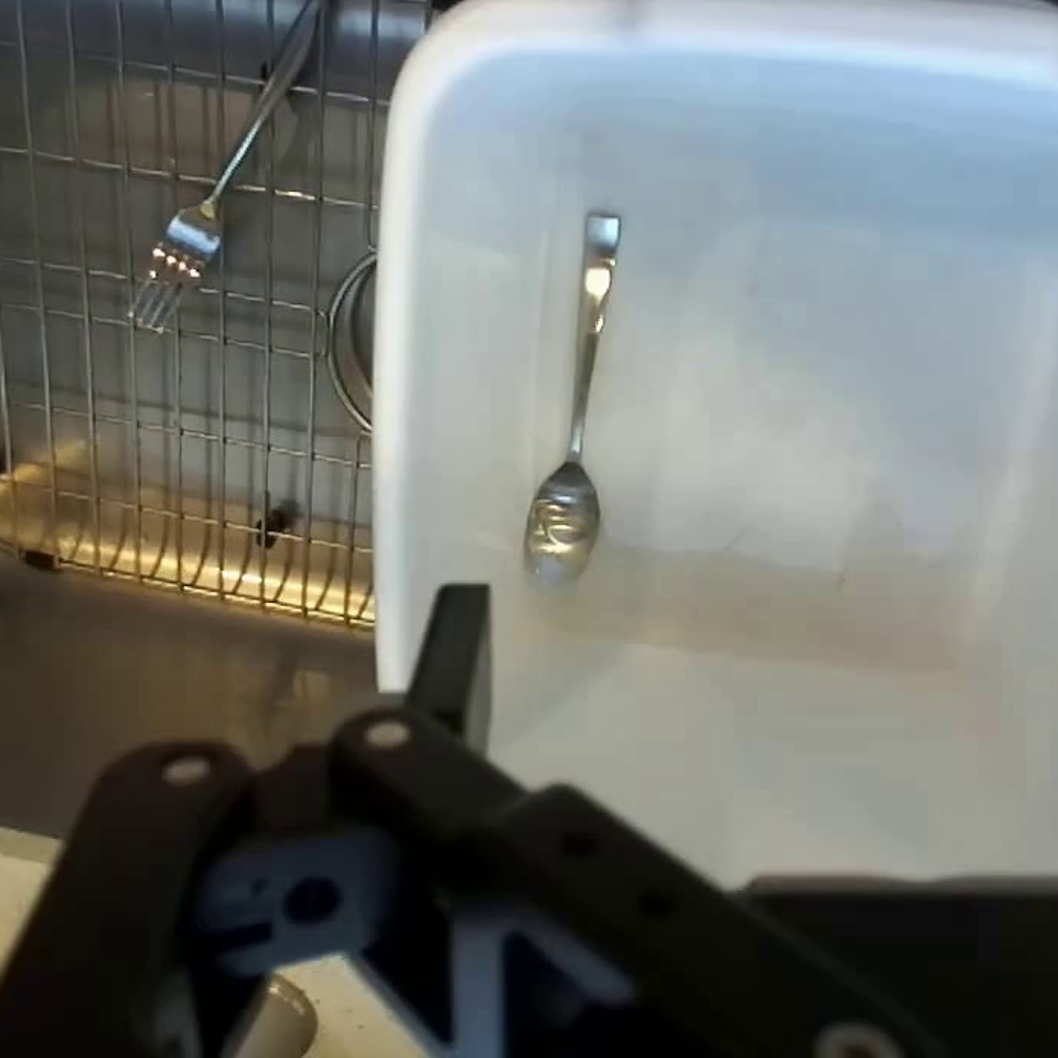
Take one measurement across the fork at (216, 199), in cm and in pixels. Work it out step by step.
Physical size ~ 19.4 cm
Endpoints: (138, 326), (314, 43)
Apparent size = sqrt((314 - 138)**2 + (326 - 43)**2) = 333 px
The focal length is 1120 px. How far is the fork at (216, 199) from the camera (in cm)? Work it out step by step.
Depth = focal length * physical size / apparent size = 1120 * 19.4 / 333 = 65.2 cm
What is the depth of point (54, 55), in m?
0.604
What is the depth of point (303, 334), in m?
0.645
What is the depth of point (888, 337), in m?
0.549
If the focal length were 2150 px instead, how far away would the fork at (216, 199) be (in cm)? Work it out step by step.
Depth = focal length * physical size / apparent size = 2150 * 19.4 / 333 = 125.3 cm
